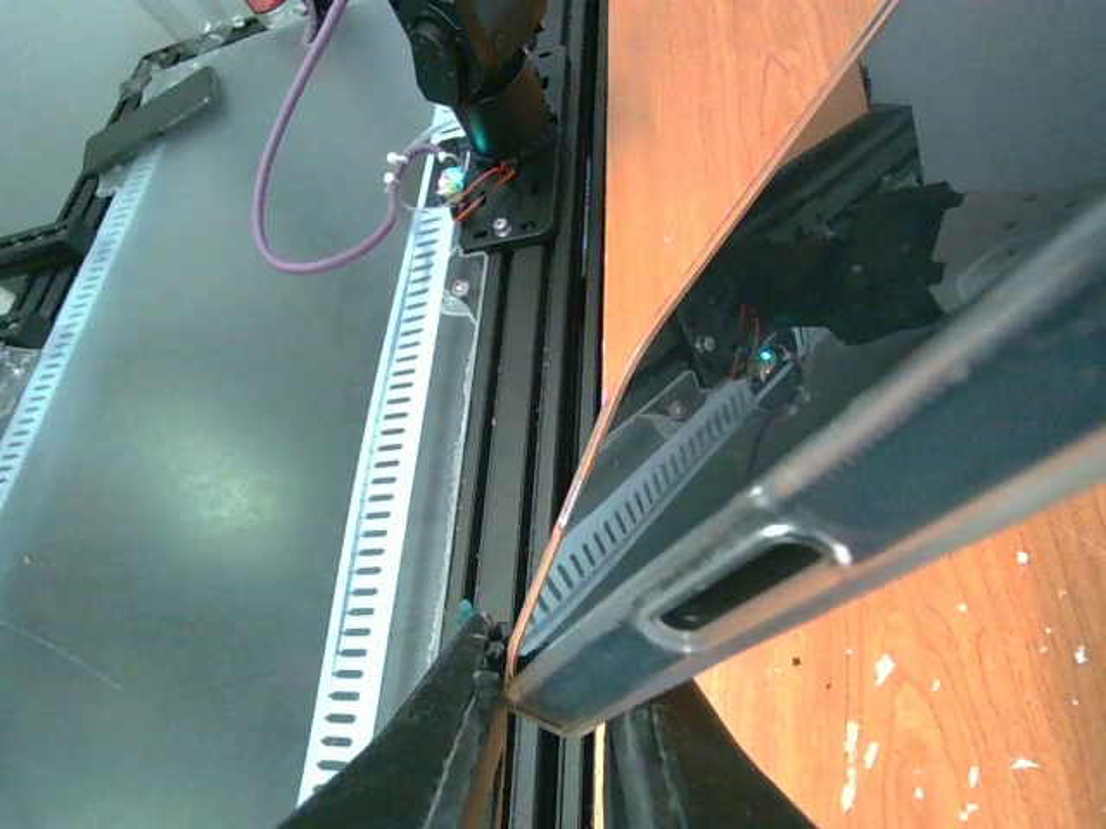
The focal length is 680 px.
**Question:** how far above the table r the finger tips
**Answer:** 23.4 cm

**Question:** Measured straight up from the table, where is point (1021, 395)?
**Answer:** 29.2 cm

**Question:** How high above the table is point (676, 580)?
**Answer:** 27.4 cm

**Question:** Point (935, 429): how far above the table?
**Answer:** 29.0 cm

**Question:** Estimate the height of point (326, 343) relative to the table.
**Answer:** 0.0 cm

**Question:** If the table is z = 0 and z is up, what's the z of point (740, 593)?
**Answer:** 27.6 cm

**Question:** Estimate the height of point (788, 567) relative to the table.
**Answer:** 27.9 cm

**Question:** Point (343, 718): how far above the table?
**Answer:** 0.0 cm

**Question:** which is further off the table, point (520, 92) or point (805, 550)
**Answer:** point (805, 550)

